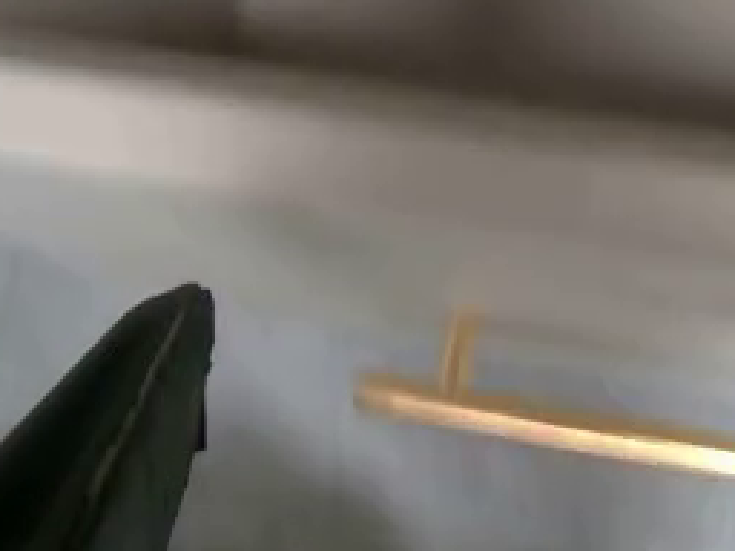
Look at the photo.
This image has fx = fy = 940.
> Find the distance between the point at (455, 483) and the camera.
around 69.1cm
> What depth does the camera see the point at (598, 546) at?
around 65.7cm
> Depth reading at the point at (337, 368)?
around 73.1cm
